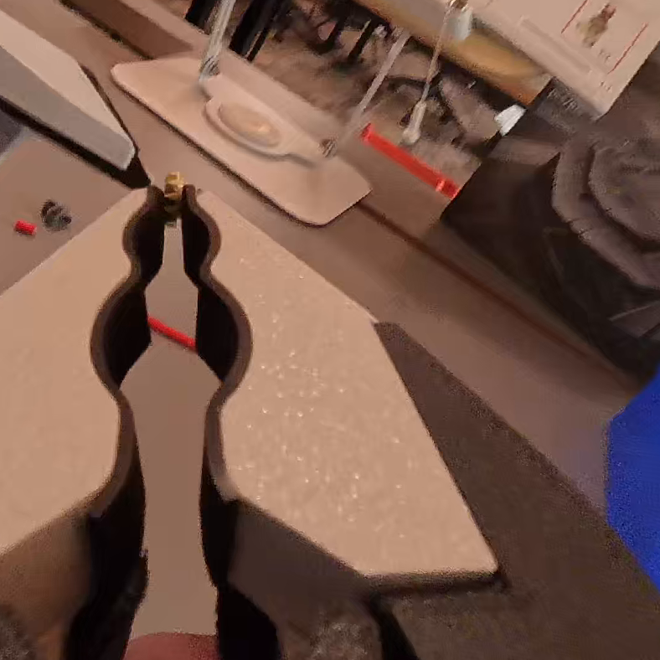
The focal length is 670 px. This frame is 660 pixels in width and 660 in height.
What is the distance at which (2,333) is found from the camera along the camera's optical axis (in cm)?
8.5

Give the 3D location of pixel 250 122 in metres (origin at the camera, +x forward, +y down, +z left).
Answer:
(0.575, -0.186, 0.073)

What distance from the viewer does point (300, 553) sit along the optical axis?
0.070m

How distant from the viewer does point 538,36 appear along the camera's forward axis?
47.5 cm

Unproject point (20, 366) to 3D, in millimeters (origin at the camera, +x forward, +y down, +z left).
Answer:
(81, 4, 40)

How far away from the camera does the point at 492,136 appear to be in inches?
181.78

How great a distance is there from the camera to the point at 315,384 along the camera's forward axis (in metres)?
0.088

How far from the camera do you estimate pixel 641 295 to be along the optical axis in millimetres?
619

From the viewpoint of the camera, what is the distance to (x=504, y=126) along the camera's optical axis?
3.808m

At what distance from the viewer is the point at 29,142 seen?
0.386 m

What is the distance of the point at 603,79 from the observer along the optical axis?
1.593ft
